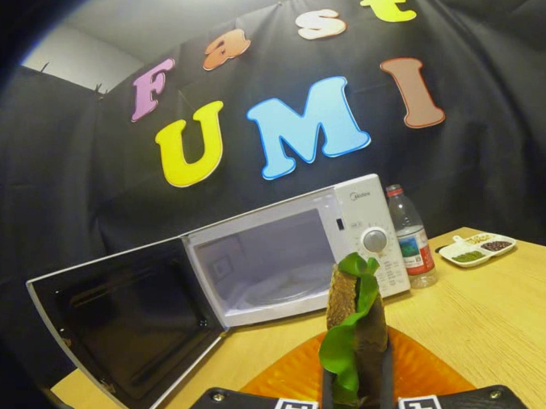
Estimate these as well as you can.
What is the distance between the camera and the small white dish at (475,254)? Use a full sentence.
The image puts the small white dish at (475,254) at a depth of 40.2 centimeters.
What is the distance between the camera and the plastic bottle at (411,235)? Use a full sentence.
The image puts the plastic bottle at (411,235) at a depth of 39.8 centimeters.
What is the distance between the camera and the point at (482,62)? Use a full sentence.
The image puts the point at (482,62) at a depth of 55.8 centimeters.
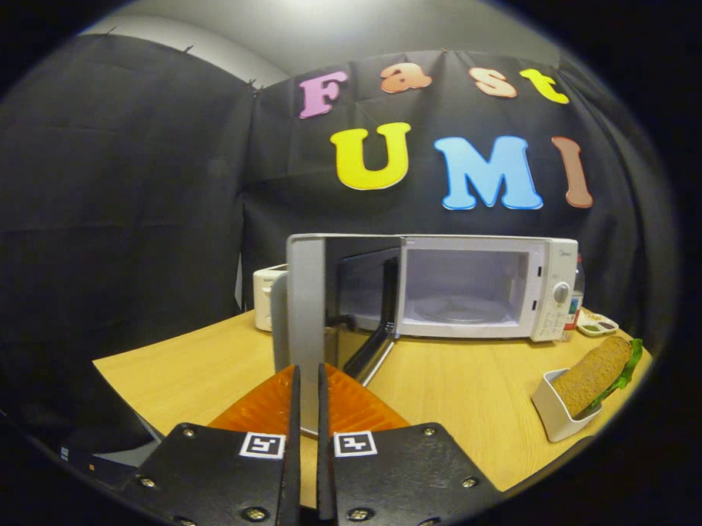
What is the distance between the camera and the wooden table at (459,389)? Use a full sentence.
The image puts the wooden table at (459,389) at a depth of 31.9 centimeters.
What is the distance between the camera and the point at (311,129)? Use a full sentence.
The image puts the point at (311,129) at a depth of 93.9 centimeters.
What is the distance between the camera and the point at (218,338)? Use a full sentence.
The image puts the point at (218,338) at a depth of 51.9 centimeters.
